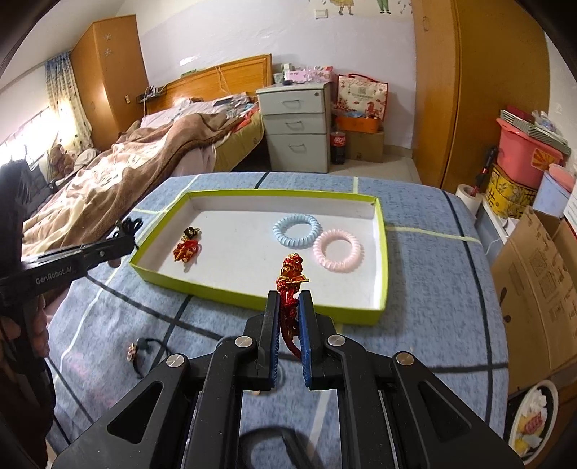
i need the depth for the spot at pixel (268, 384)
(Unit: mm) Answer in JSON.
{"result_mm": 60}
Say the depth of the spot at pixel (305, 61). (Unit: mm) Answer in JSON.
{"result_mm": 1203}
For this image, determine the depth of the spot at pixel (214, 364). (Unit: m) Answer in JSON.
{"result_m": 0.061}
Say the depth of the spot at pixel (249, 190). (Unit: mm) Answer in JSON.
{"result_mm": 289}
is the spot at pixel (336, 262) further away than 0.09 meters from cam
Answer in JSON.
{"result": true}
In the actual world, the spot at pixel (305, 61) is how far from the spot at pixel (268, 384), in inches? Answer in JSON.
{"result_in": 69.9}
